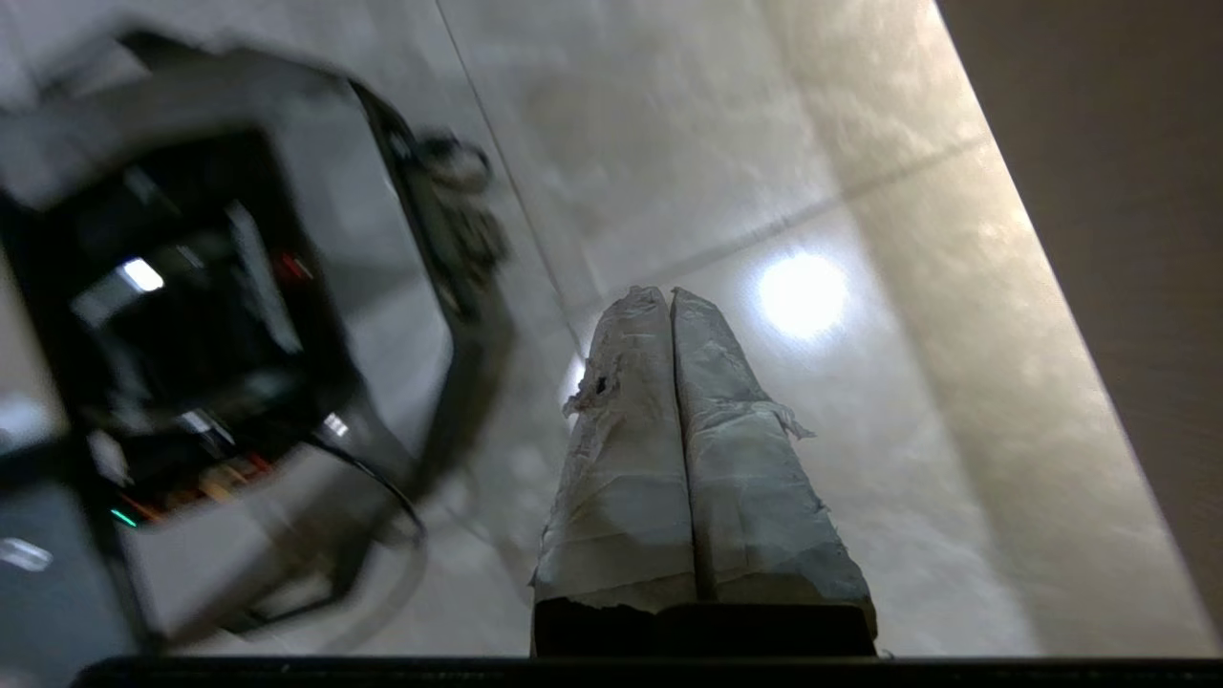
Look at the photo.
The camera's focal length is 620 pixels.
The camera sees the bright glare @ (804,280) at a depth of 66.7 centimetres.
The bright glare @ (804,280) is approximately 9.1 centimetres in width.
